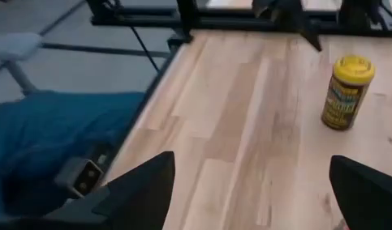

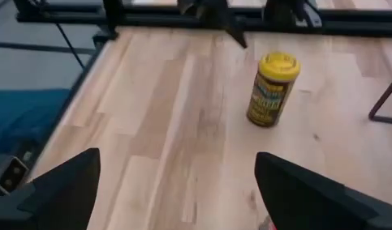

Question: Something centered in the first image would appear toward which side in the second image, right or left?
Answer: left

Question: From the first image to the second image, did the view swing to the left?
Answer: no

